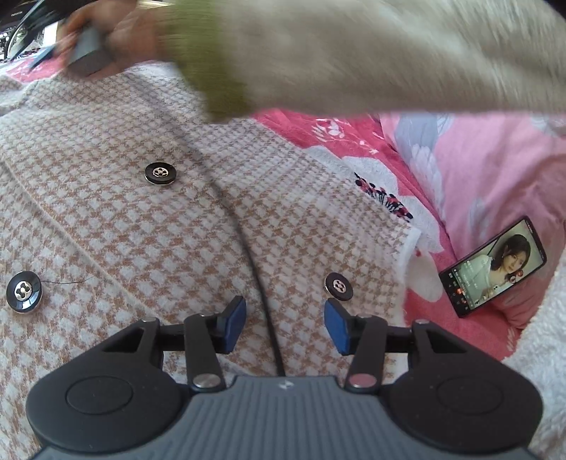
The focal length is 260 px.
What's the camera's distance to the spot at (313, 424)?
A) 47 mm
B) 29 mm
C) 74 mm
D) 118 mm
A
Please give distance of the spot at (313, 424) from the jacket @ (148, 227).
A) 280 mm
B) 84 mm
C) 153 mm
C
Estimate how far from the lens the jacket @ (148, 227) is.
A) 87 mm
B) 282 mm
C) 156 mm
C
Please determine how far apart the spot at (385, 146) and the spot at (472, 134) are.
A) 213 mm
B) 104 mm
A
Say the depth of the spot at (153, 80).
A) 282 mm
B) 560 mm
A
Work out how far the spot at (427, 220) is from the spot at (393, 183).
A) 82 mm
B) 45 mm
A
What's the distance to the spot at (393, 183) from the camera position?
A) 562 mm
B) 197 mm
C) 280 mm
D) 397 mm
D
